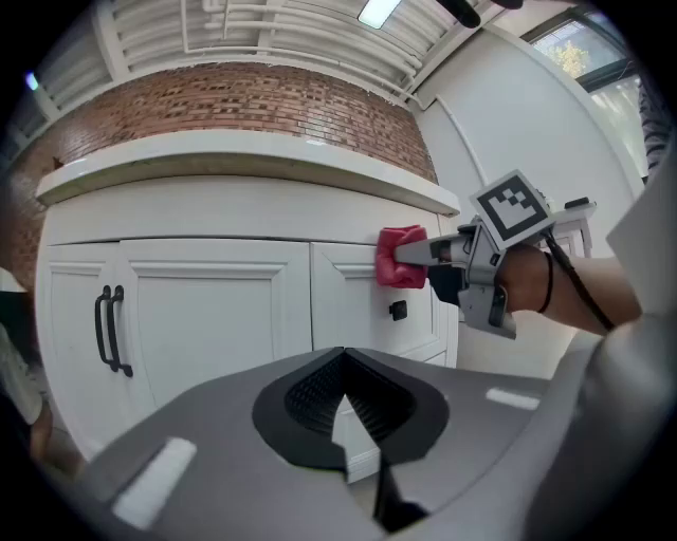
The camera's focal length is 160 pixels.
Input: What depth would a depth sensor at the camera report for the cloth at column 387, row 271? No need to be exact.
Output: About 23 cm
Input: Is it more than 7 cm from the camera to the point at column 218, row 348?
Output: Yes
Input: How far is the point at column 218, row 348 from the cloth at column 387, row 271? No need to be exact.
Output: About 25 cm
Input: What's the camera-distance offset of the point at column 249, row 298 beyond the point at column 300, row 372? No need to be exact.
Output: About 11 cm
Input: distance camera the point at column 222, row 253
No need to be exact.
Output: About 17 cm
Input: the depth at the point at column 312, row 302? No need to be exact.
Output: About 21 cm
